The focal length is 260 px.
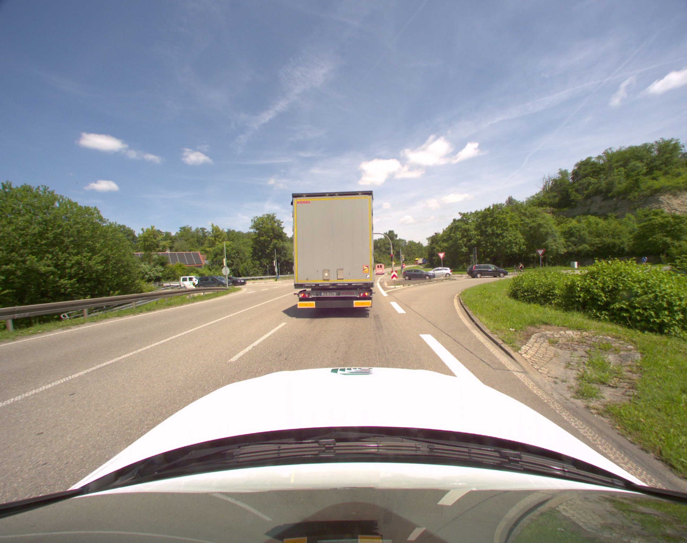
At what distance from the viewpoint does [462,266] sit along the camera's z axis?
257ft

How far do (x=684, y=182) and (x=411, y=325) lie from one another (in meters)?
125

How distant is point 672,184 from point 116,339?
128849mm

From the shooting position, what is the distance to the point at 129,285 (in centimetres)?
1961

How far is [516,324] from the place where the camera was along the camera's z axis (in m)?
5.82

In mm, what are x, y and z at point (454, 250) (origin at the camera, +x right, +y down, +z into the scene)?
(22128, -4093, 53712)

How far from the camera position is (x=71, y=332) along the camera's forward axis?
23.5 feet

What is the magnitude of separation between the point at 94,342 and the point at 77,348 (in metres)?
0.51

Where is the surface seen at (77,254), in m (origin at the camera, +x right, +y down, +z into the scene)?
(-16.24, -0.94, 15.42)

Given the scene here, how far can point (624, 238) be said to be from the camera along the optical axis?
52150 mm

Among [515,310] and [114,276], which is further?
[114,276]

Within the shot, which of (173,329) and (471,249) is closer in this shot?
(173,329)

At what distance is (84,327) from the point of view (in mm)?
7745

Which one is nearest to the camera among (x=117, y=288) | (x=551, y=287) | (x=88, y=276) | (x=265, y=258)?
(x=551, y=287)

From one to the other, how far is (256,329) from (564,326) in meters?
7.30

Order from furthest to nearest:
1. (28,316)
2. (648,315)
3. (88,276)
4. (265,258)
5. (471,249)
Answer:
(265,258) > (471,249) > (88,276) > (28,316) > (648,315)

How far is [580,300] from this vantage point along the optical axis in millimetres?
6967

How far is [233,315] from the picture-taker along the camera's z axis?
932cm

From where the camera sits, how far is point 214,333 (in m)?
6.53

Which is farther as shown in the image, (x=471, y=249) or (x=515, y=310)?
(x=471, y=249)

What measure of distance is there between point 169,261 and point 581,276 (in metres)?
63.8

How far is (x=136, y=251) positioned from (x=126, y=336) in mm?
18956

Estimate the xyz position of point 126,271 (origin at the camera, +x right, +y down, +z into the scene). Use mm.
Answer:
(-16336, 72, 18921)
